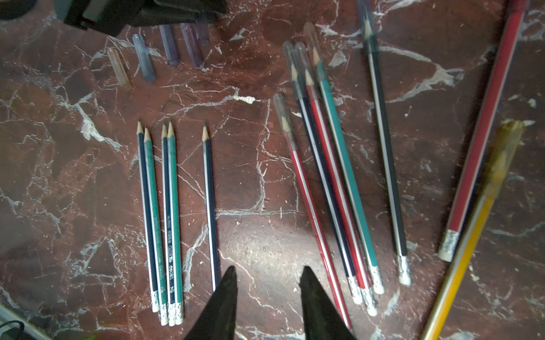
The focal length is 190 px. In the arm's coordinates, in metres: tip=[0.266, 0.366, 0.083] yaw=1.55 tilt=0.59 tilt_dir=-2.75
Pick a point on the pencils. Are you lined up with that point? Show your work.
Pencils: pixel (327, 176)
Spot straight below the gripper: (290, 237)
Offset right in the image ≈ 0.030 m
Offset up in the image ≈ 0.049 m
Image right, in the arm's axes = (cos(yaw), sin(yaw)) = (cos(1.55), sin(1.55)) = (0.021, 1.000)
Image up, in the arm's axes = (-sin(yaw), cos(yaw)) = (-1.000, 0.021)
Move = offset right × image right + offset up × image up = 0.030 × (0.021, 1.000) + 0.049 × (-1.000, 0.021) = (-0.048, 0.031) m
New position = tip + move = (0.266, 0.366) + (-0.048, 0.031) = (0.218, 0.397) m
Distance to move = √((-0.048)² + 0.031²) = 0.057 m
Lined up (within 0.02 m)? 0.057 ≥ 0.02, so no
